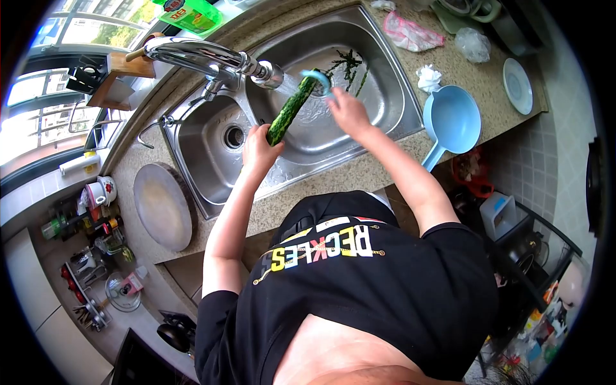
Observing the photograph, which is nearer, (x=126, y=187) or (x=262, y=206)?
(x=262, y=206)

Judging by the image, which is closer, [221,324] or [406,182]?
[221,324]

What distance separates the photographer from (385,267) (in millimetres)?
177

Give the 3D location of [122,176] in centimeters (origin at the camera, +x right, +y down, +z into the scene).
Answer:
(-90.5, -5.7, 69.4)

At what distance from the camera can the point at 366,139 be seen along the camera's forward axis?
37.7cm

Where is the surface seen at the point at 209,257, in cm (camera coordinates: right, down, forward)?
(-17.8, 13.4, 33.9)

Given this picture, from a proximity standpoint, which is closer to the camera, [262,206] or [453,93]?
[453,93]

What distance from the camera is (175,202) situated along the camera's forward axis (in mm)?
597

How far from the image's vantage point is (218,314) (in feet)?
0.664

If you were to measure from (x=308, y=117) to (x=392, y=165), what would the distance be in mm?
412

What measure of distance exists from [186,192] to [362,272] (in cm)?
62.4

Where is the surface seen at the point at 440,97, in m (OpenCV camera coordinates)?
(0.327, -0.213, 0.341)

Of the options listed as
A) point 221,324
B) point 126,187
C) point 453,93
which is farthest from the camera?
point 126,187

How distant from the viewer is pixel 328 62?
60.6cm

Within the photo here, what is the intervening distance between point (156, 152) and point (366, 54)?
862mm

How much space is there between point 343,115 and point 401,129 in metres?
0.216

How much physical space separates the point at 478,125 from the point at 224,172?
0.892 metres

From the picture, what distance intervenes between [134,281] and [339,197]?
4.977ft

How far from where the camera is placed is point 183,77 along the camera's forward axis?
48.2 centimetres

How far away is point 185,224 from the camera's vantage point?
61.9 cm

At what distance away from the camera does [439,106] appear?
350 mm

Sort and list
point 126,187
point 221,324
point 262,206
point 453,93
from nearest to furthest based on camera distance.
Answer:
point 221,324, point 453,93, point 262,206, point 126,187

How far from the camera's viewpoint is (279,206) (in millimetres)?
575
